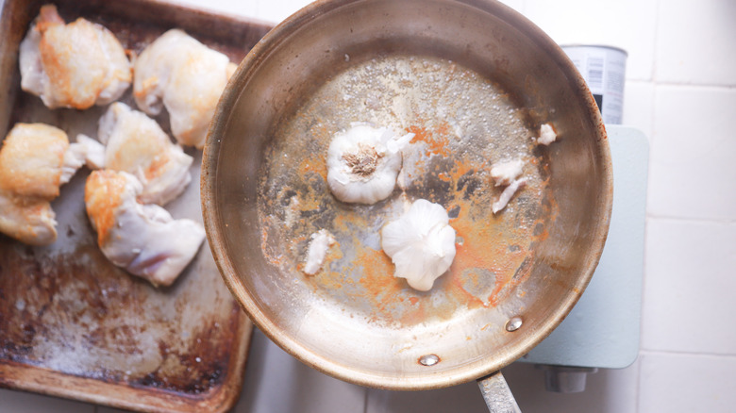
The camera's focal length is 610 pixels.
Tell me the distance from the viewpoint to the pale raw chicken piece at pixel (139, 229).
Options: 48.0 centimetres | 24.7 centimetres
48.0 centimetres

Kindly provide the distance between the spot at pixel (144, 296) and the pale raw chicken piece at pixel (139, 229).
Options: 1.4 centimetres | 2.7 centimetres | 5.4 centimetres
5.4 centimetres

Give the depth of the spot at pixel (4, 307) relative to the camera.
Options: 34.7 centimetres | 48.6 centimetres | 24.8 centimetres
48.6 centimetres

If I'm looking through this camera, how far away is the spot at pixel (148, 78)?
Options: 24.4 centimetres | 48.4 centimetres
48.4 centimetres

